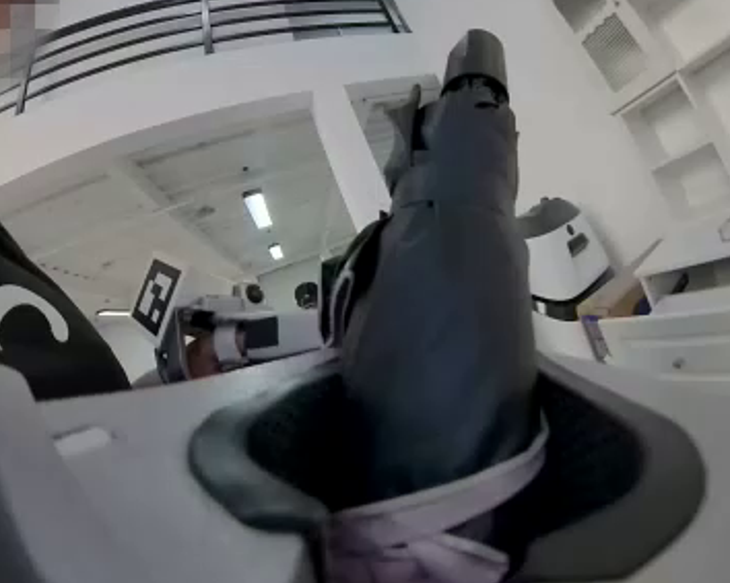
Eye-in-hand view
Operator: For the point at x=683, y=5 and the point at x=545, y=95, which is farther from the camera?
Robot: point at x=545, y=95
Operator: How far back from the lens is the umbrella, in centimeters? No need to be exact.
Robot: 9
